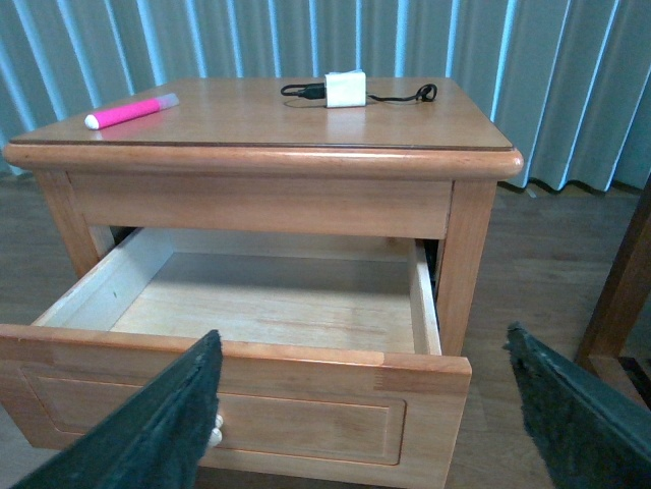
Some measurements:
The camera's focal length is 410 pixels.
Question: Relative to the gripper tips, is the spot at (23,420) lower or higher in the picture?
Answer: Lower.

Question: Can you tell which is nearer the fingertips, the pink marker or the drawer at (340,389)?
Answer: The drawer.

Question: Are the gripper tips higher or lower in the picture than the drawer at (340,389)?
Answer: Higher.

